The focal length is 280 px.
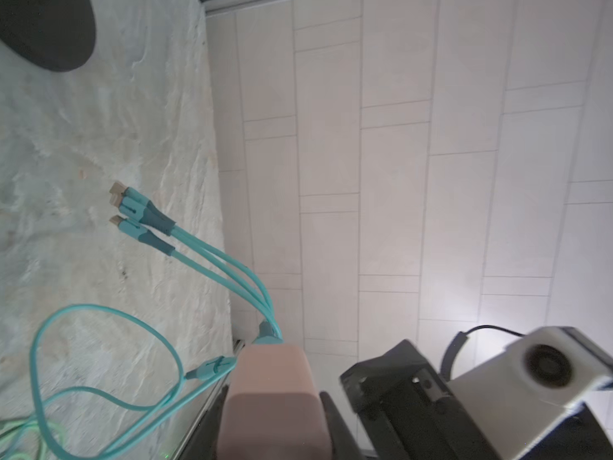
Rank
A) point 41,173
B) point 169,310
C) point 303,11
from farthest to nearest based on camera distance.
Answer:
point 303,11 → point 169,310 → point 41,173

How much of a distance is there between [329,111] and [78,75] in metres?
0.437

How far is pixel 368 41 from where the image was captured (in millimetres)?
563

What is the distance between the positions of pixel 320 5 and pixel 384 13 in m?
0.120

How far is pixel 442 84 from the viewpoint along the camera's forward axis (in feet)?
1.854

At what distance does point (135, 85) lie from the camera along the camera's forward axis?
0.338 m

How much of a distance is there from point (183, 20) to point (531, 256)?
2.493 ft

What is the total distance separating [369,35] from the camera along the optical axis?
56.1 cm

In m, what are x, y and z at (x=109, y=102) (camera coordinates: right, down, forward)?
(-0.223, -0.134, 0.296)

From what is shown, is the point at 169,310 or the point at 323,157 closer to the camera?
the point at 169,310

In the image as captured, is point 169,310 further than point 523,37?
No

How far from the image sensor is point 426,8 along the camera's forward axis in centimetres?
54.4

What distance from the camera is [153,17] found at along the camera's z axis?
0.378 m

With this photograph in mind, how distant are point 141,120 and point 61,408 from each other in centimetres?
31.3

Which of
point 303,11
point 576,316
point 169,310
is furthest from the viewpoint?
point 576,316

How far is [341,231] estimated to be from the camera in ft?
2.098

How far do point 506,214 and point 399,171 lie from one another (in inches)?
8.47

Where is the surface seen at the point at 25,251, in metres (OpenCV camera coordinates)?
(-0.232, 0.016, 0.203)

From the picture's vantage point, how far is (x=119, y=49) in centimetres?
31.5

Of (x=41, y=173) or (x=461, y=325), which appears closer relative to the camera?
(x=41, y=173)

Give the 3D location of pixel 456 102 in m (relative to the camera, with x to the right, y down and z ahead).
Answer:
(0.273, -0.220, 0.568)

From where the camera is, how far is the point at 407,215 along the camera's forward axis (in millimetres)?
620

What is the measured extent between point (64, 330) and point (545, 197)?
0.769 m
